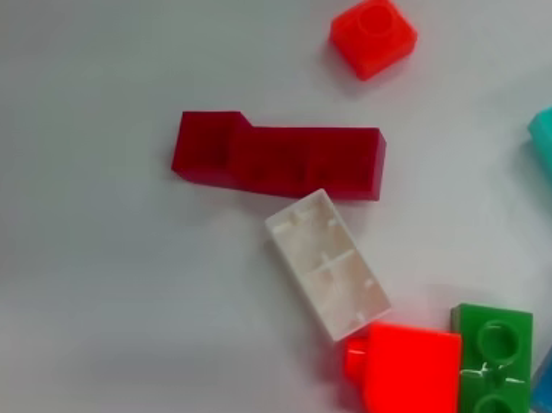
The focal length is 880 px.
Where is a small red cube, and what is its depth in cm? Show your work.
Pixel: (373, 34)
Edges: (343, 54), (402, 17)
Span in pixels = sqrt((402 - 343)^2 + (54 - 17)^2) = 70 px
Real span ≈ 1.7 cm
Distance = focal length * real span / span in pixels = 880 * 1.7 / 70 = 21.4 cm
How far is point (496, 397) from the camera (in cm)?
18.6
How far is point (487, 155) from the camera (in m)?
0.21
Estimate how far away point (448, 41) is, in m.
0.22
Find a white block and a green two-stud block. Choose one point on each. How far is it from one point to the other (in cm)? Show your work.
White block: at (346, 297), depth ≈ 19.6 cm
Green two-stud block: at (494, 387), depth ≈ 18.8 cm
Gap in the image plane ≈ 3.4 cm
Depth gap = 19.6 - 18.8 = 0.8 cm
Distance = sqrt(gap in the image plane^2 + depth gap^2) = sqrt(3.4^2 + 0.8^2) = 3.5 cm
